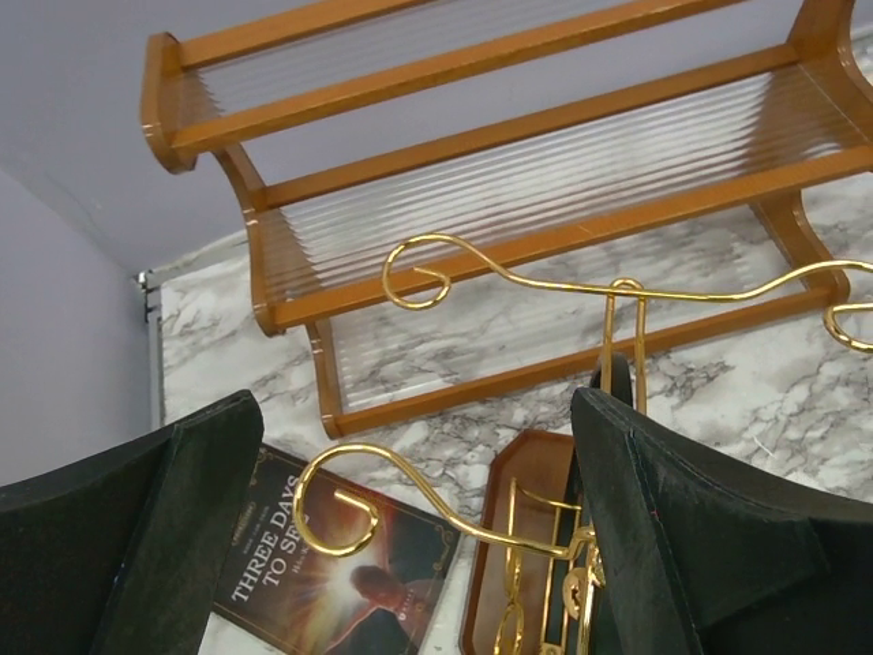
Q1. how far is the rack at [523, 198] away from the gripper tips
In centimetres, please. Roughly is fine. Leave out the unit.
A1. 42

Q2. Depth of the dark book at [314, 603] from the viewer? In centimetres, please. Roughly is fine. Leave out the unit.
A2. 44

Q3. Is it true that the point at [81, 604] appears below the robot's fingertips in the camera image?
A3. yes

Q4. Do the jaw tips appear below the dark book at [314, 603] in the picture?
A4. no

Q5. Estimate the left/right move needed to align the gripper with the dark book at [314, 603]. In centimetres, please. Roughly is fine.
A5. 10 left

